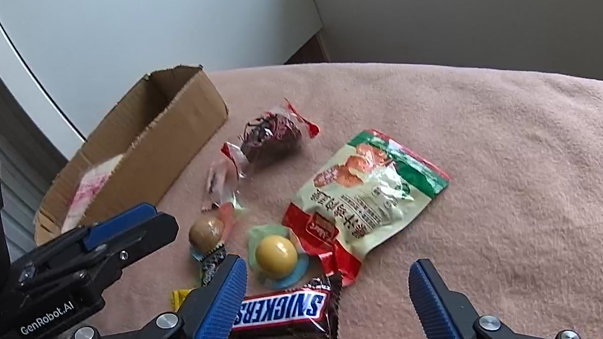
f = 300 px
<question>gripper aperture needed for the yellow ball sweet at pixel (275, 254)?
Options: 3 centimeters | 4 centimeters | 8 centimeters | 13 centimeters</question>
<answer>3 centimeters</answer>
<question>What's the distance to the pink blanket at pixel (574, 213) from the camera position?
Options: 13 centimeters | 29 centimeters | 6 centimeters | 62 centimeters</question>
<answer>13 centimeters</answer>
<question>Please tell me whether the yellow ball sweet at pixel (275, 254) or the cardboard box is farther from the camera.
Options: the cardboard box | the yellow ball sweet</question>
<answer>the cardboard box</answer>
